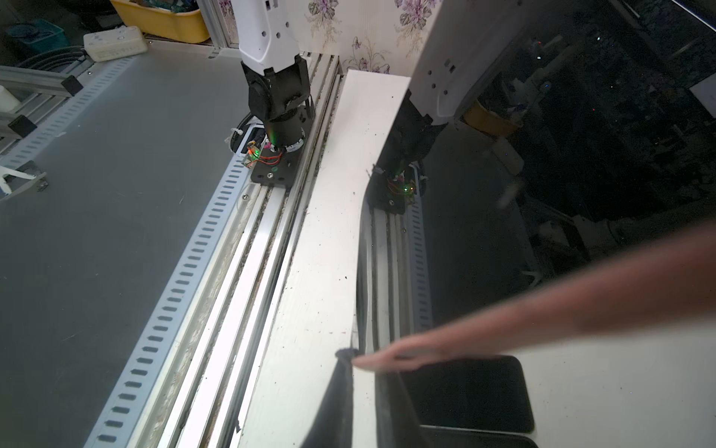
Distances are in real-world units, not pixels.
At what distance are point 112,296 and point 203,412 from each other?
18.9 cm

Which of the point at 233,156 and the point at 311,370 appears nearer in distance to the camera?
the point at 311,370

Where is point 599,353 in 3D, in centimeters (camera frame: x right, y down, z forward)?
(29.9, 15.7, 31.8)

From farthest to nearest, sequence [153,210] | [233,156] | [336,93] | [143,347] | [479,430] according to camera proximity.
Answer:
[336,93], [233,156], [153,210], [143,347], [479,430]

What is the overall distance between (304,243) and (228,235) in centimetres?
11.4

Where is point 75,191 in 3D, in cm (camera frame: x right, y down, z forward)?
(-45.5, -4.5, 39.7)

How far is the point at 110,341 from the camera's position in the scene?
0.30 metres

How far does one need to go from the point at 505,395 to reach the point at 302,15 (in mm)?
767

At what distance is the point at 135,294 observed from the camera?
0.32m

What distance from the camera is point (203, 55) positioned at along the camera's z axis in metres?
0.61

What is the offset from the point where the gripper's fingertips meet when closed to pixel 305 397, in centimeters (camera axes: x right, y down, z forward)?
(-6.3, 13.3, 18.6)

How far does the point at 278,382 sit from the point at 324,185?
27.5 cm

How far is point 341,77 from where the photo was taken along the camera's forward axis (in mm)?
622

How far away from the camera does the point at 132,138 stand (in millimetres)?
461

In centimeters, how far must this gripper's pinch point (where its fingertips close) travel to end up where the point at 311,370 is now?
23.5

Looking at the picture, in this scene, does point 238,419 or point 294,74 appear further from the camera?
point 294,74

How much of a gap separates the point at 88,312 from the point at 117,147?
0.933 feet

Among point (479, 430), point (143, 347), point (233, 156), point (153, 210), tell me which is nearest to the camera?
point (479, 430)

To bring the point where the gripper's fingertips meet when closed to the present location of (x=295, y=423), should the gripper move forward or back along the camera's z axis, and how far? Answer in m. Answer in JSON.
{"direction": "forward", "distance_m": 0.173}

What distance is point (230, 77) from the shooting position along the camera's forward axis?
57.3 centimetres

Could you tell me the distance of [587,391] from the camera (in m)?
0.30

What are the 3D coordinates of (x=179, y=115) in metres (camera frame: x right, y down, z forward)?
(-0.366, -0.198, 0.500)

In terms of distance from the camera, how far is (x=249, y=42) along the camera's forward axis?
0.990 ft

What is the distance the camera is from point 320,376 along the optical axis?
0.953ft

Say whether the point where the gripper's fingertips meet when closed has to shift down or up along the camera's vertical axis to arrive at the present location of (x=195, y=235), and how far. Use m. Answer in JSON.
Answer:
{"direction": "up", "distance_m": 0.032}

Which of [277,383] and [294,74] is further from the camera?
[294,74]

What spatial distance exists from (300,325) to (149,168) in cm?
36.8
